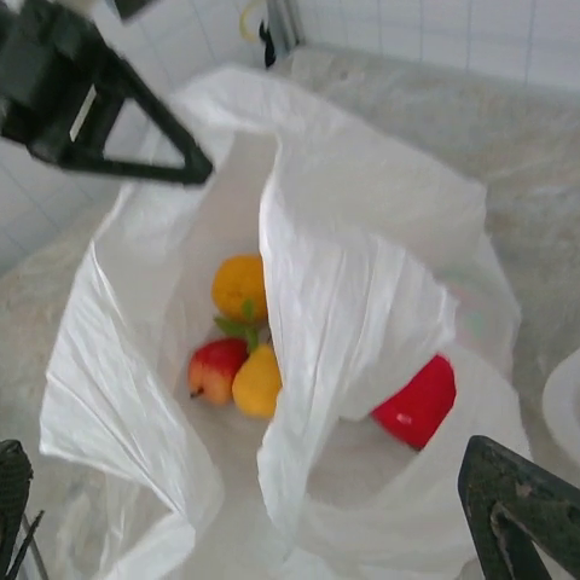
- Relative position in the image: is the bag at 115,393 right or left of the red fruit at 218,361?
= left
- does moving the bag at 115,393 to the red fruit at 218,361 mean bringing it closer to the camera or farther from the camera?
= farther
